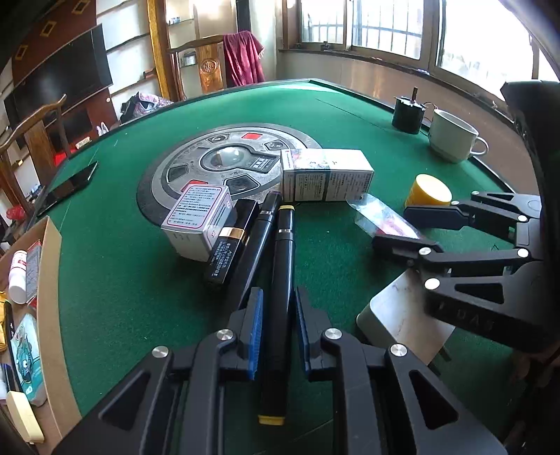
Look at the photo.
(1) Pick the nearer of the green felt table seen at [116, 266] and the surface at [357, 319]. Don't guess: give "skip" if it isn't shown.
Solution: The surface at [357, 319].
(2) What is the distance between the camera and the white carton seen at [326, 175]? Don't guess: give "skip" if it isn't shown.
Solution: 16.0 centimetres.
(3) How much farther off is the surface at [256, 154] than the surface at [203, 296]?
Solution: 10.7 centimetres.
